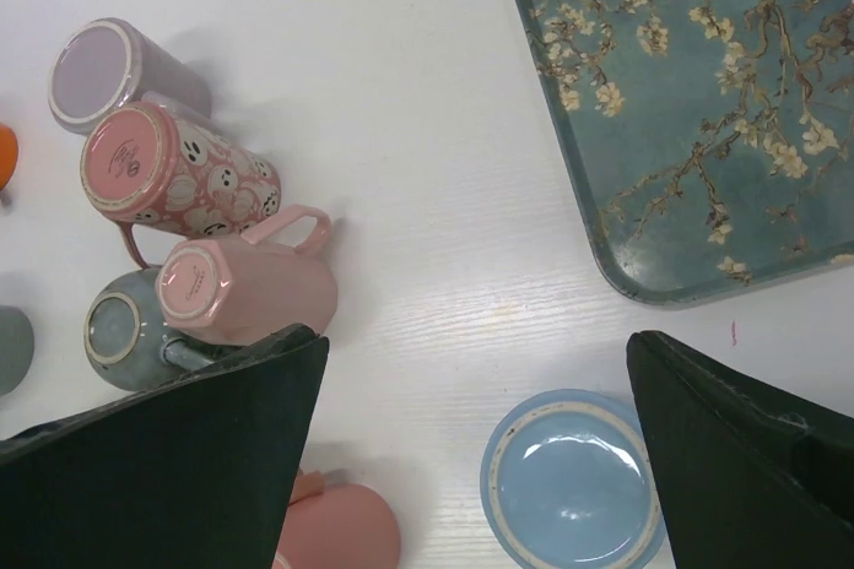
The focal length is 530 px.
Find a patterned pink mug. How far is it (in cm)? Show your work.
Position in the image: (171, 179)
Opposite edges: (103, 214), (230, 142)
Size in pixels = √((230 - 103)² + (214 - 142)²) = 146 px
True size ≈ 10.2 cm
Distance = focal length × true size / size in pixels = 530 × 10.2 / 146 = 37.0 cm
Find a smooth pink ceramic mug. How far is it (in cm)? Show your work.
Position in the image: (247, 286)
Opposite edges: (157, 293), (327, 266)
Size in pixels = √((327 - 157)² + (293 - 266)²) = 172 px
True size ≈ 12.1 cm
Distance = focal length × true size / size in pixels = 530 × 12.1 / 172 = 37.3 cm
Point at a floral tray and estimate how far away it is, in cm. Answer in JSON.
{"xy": [778, 108], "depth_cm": 35.1}
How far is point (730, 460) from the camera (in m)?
0.09
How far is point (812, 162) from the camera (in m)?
0.34
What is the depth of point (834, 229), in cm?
33.2
